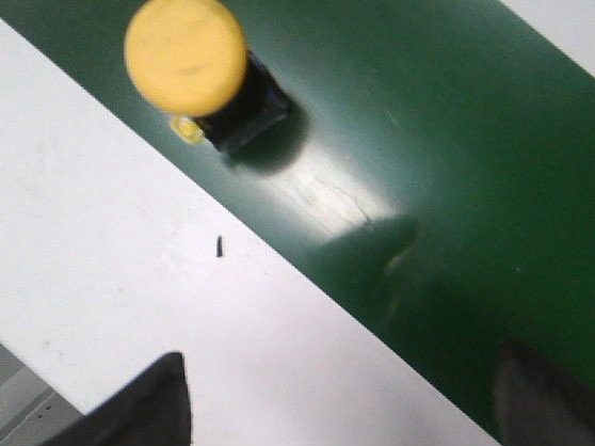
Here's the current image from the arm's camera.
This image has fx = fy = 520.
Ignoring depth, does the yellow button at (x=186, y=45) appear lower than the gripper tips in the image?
No
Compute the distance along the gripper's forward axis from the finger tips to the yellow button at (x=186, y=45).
About 1.9 in
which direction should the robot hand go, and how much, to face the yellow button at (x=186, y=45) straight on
1.7 in left, 2.8 in up
